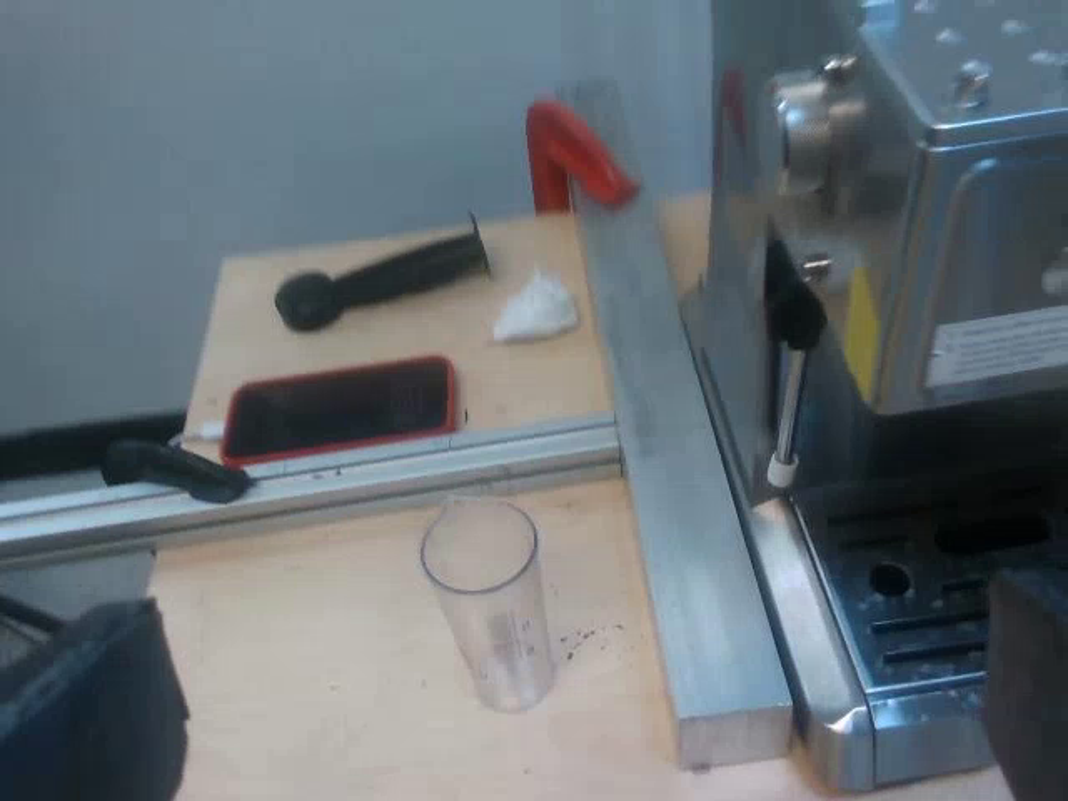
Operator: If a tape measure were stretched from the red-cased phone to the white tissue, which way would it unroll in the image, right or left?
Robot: right
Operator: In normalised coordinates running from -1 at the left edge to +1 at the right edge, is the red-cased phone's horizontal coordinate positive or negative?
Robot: negative
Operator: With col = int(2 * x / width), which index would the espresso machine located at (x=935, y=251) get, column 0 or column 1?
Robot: column 1
